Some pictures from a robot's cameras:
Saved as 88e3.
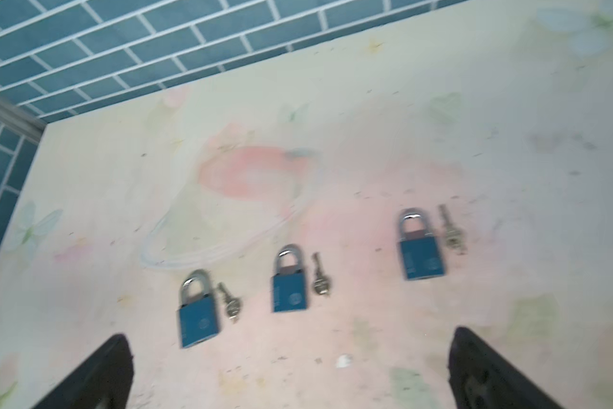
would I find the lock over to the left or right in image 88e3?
Right
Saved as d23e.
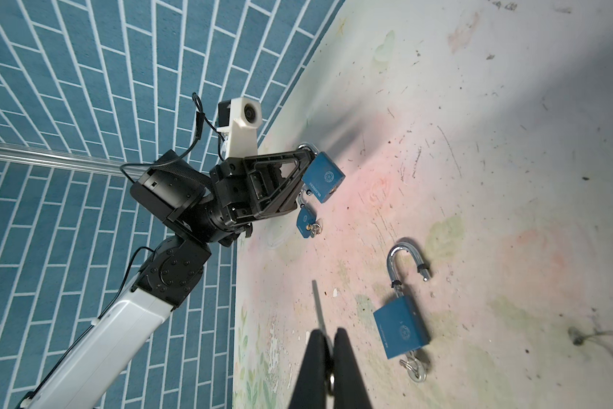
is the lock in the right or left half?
Right
